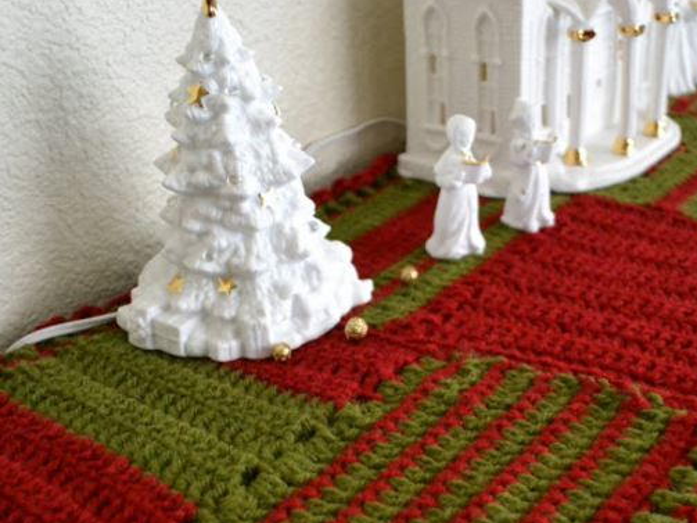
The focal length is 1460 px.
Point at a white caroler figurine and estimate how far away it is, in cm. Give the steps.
Position in the image: (457, 194)
Edge pixels: (453, 258), (463, 115)
Size in pixels = sqrt((463 - 453)^2 + (258 - 115)^2) = 143 px
Actual size: about 8.3 cm
Distance = focal length * actual size / size in pixels = 1460 * 8.3 / 143 = 84.7 cm
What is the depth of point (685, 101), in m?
1.128
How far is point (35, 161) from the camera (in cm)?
76.2
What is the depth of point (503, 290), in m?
0.817
